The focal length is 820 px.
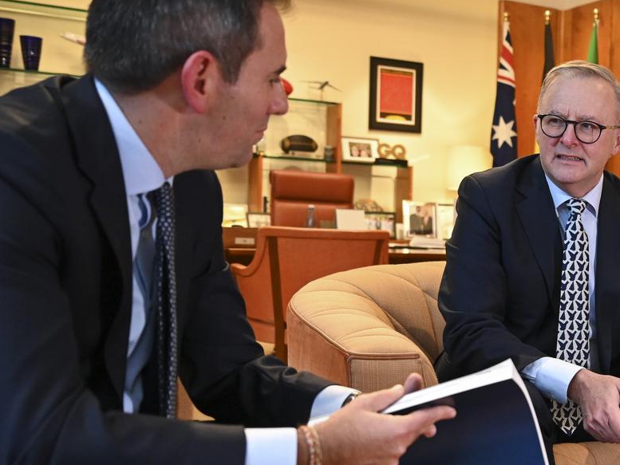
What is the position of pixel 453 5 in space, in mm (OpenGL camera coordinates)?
(1391, 2194, -7907)

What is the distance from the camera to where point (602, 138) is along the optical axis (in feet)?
6.62

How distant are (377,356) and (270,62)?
2.66 feet

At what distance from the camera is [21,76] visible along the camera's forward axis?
644cm

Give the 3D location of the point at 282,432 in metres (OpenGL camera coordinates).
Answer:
(-0.03, -0.25, -1.02)

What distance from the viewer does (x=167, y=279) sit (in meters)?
1.22

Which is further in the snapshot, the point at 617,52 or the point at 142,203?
the point at 617,52

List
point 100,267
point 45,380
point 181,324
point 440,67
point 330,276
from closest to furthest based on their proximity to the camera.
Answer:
point 45,380, point 100,267, point 181,324, point 330,276, point 440,67

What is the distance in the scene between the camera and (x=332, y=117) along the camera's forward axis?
742 centimetres

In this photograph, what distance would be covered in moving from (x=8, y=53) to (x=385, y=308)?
4811 mm

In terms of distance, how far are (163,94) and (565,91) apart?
4.12 feet

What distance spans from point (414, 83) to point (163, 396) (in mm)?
6930

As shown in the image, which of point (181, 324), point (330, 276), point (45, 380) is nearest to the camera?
point (45, 380)

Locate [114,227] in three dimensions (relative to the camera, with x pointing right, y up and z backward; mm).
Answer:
(-255, 6, -1101)

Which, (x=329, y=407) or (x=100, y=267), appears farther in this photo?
(x=329, y=407)

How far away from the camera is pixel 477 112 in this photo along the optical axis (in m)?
8.15

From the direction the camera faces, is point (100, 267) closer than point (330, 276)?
Yes

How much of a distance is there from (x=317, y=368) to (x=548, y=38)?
5.51 metres

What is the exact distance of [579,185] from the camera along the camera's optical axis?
6.77ft

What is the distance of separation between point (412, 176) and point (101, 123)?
6769 mm

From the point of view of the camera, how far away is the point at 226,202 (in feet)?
23.1

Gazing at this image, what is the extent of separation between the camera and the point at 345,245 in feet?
11.9

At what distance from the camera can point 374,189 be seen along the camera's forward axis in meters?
7.74
